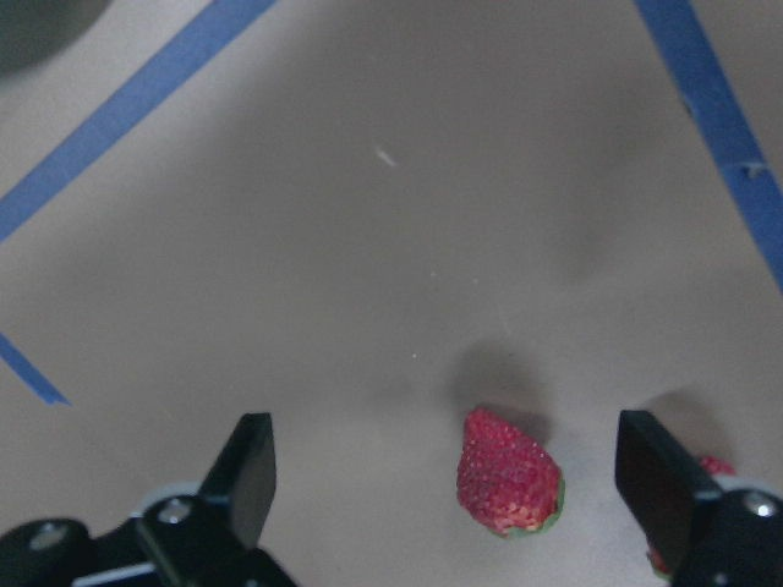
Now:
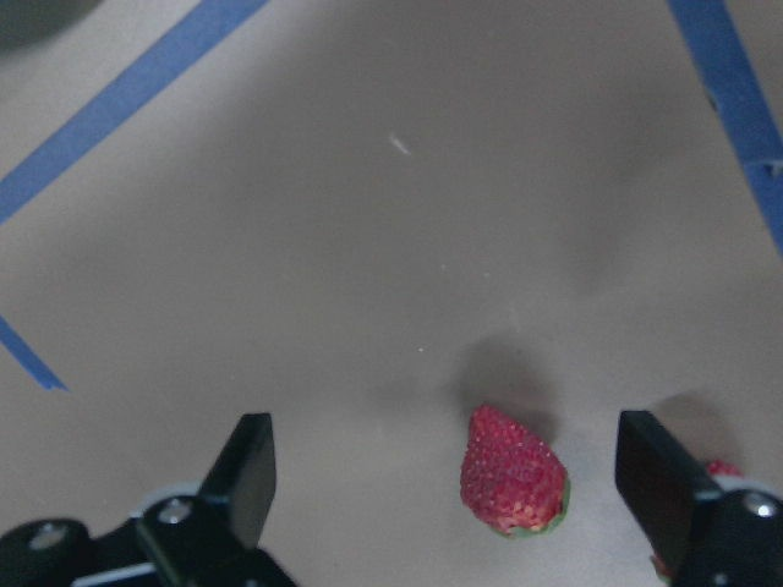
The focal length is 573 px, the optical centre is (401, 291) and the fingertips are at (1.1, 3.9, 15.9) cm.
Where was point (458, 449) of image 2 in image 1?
[454, 452]
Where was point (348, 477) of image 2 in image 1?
[349, 482]
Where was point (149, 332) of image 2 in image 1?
[147, 345]
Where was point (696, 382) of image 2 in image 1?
[685, 379]
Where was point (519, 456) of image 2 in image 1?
[513, 458]
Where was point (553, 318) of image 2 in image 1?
[541, 322]
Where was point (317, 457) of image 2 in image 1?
[317, 464]
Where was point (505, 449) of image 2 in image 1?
[499, 451]
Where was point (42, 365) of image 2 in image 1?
[43, 380]
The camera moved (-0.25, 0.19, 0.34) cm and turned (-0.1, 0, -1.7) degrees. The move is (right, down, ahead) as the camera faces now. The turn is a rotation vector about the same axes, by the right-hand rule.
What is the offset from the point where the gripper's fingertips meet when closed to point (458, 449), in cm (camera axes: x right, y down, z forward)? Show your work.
Same point in image 1: (454, 452)
Lens distortion: small
Without the rotation = (454, 452) rotated by (0.1, 0, 1.7) degrees = (449, 452)
Disparity in x = 449 - 458 = -9 px, too small to triangulate
Depth by eye: about 18.8 cm
Right of the camera = (x - centre x) * depth / focal length = (458 - 401) * 18.8 / 573 = 1.9 cm
Down from the camera = (y - centre y) * depth / focal length = (449 - 291) * 18.8 / 573 = 5.2 cm
From the fingertips = (right, down, depth) - fingertips = (1.9, 5.2, 18.8) - (1.1, 3.9, 15.9) = (0.8, 1.3, 2.9) cm
Between the fingers? no
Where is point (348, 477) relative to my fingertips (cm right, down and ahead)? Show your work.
Same point in image 1: (349, 482)
Lens distortion: small
Without the rotation = (349, 482) rotated by (0.1, 0, 1.7) degrees = (343, 479)
Disparity in x = 343 - 348 = -5 px, too small to triangulate
Depth by eye: about 20.3 cm
Right of the camera = (x - centre x) * depth / focal length = (348 - 401) * 20.3 / 573 = -1.9 cm
Down from the camera = (y - centre y) * depth / focal length = (477 - 291) * 20.3 / 573 = 6.6 cm
From the fingertips = (right, down, depth) - fingertips = (-1.9, 6.6, 20.3) - (1.1, 3.9, 15.9) = (-3.0, 2.7, 4.4) cm
Between the fingers? no
